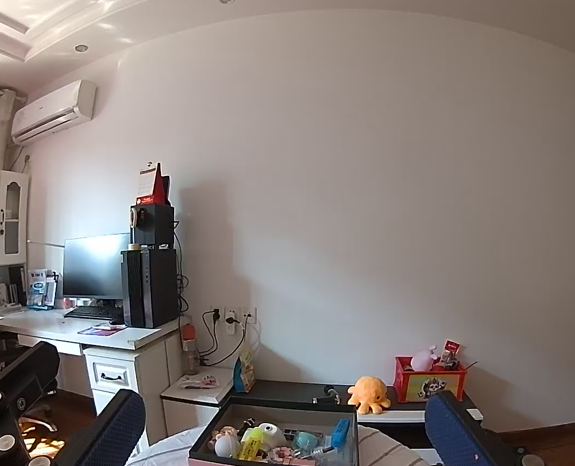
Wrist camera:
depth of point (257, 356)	1.69 m.
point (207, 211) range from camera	1.79 m.
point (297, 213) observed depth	1.72 m.
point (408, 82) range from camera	1.69 m.
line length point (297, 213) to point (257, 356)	0.78 m.
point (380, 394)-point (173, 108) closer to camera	Point (380, 394).
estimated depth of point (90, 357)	1.24 m.
